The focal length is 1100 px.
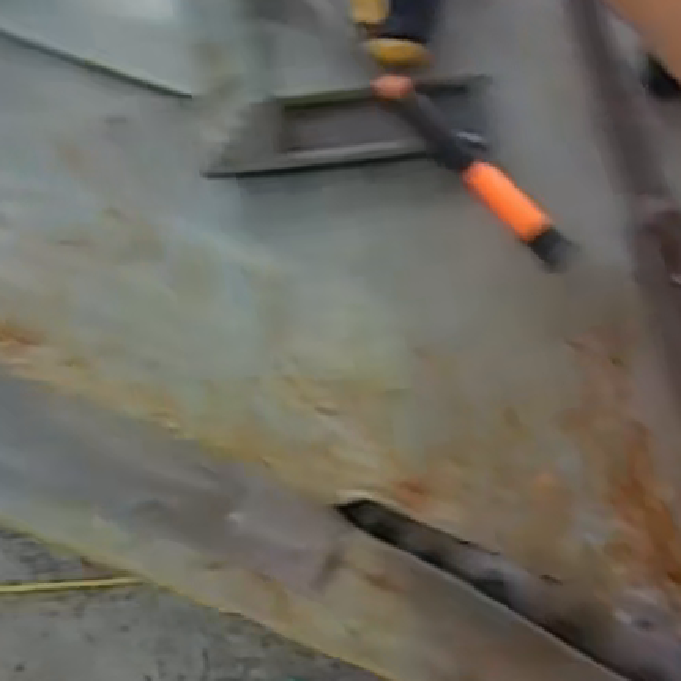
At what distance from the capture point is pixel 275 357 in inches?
17.57

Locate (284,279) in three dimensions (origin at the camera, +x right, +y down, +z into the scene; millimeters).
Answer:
(-23, -24, 446)

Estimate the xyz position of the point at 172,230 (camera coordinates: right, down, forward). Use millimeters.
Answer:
(-68, -44, 452)

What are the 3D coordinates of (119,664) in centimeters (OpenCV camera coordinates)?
(-24.9, 36.3, 120.5)

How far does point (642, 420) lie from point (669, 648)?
0.298 feet

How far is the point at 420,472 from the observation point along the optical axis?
0.436 m

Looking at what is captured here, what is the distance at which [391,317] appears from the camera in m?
0.437

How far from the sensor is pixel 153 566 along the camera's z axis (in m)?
0.442

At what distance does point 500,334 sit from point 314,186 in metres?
0.095

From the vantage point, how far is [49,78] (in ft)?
1.496

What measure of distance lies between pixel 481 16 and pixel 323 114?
0.070m

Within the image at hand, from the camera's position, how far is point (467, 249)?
43.9cm

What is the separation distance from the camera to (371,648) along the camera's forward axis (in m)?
0.442

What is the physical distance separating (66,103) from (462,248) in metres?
0.171

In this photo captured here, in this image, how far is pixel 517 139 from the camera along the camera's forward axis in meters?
0.441

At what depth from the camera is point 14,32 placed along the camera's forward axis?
458 millimetres

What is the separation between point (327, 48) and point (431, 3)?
4.4 centimetres

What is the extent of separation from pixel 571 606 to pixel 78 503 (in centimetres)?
20.2
